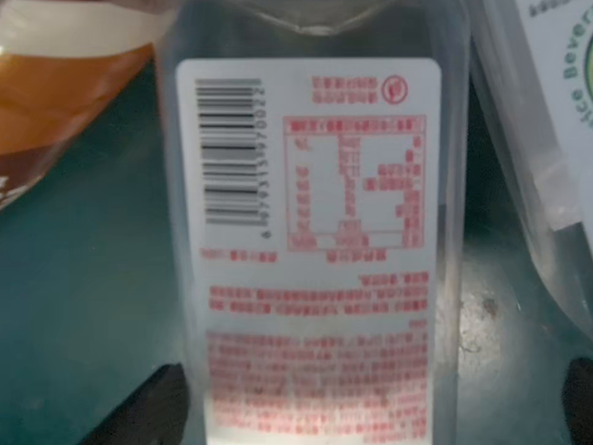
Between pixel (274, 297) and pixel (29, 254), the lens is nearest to pixel (274, 297).
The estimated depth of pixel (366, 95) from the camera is 7.6cm.
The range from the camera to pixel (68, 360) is 17.2cm.
